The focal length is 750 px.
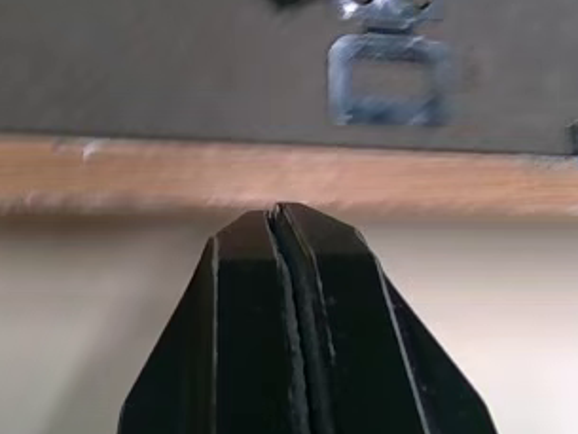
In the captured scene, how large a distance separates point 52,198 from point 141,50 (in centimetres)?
2.7

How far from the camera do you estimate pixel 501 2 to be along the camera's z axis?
12.8 cm

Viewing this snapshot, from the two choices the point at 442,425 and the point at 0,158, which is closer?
the point at 442,425

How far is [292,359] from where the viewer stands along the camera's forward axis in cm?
6.7

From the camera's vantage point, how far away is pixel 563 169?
0.128m

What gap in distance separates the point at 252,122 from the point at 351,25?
2.4 cm

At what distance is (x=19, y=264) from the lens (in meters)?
0.125

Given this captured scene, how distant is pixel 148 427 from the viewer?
0.063 m

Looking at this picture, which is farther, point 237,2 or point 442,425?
point 237,2

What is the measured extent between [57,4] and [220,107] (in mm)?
30

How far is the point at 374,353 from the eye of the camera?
68mm

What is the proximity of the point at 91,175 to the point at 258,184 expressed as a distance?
0.025 metres

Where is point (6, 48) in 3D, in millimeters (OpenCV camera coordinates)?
(-43, -25, 108)

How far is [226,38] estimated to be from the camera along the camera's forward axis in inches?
4.59

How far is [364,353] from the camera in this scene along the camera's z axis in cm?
6.8

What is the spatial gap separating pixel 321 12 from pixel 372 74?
0.013 metres

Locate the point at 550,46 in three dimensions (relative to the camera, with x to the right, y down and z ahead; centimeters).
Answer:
(4.4, -2.9, 12.9)

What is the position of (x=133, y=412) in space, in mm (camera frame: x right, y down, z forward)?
(-14, 17, 65)

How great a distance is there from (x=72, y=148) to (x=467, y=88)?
64 mm

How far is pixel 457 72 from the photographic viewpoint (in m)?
0.125
